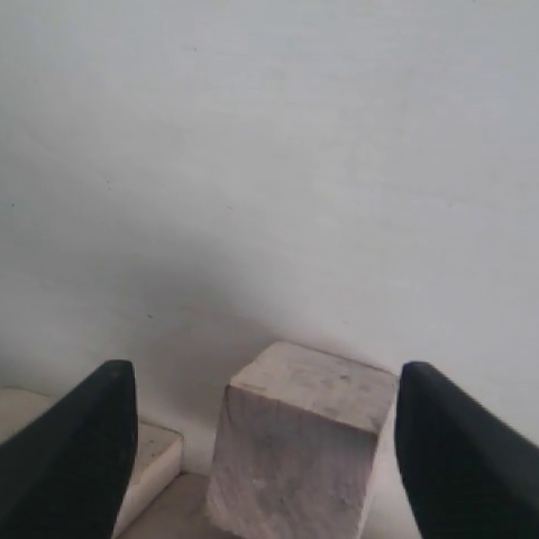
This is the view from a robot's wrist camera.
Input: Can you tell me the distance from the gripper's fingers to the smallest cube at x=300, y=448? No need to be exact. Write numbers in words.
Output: Two centimetres.
